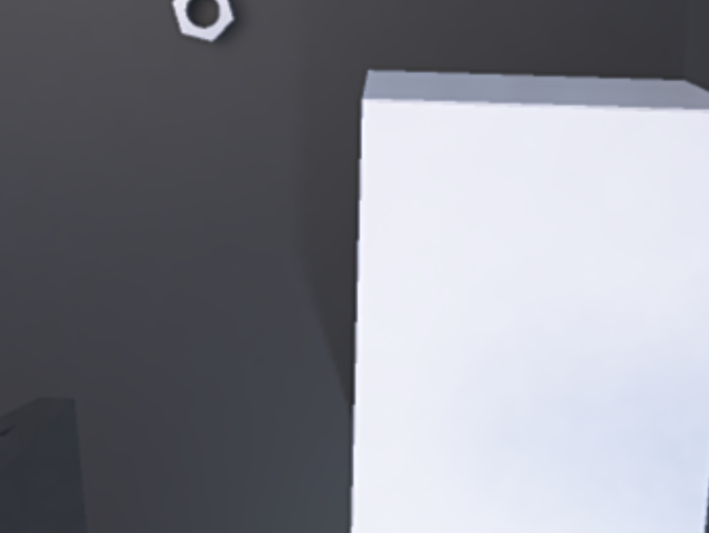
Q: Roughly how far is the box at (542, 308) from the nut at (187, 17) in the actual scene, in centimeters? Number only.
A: 14.0
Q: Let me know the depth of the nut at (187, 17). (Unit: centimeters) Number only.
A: 34.6
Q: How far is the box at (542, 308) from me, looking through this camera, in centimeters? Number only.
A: 30.2
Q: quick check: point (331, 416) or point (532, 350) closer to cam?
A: point (532, 350)
